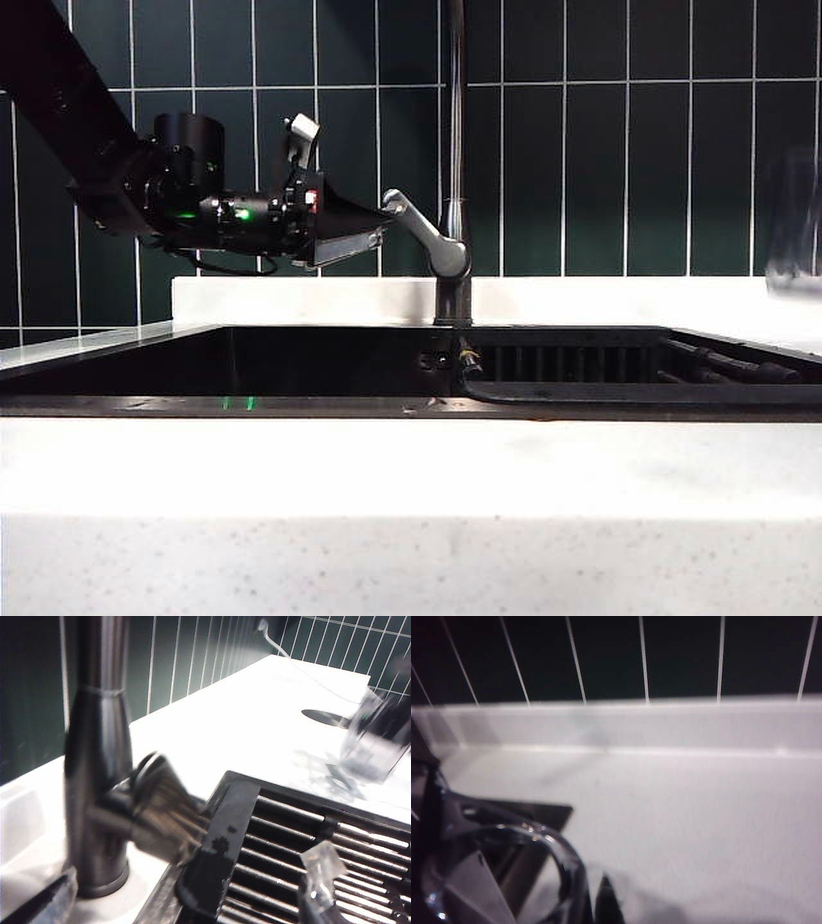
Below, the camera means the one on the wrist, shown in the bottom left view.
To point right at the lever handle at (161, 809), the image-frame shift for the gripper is up.
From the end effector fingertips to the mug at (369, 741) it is 0.346 m.
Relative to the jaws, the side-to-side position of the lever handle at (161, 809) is 0.010 m left.
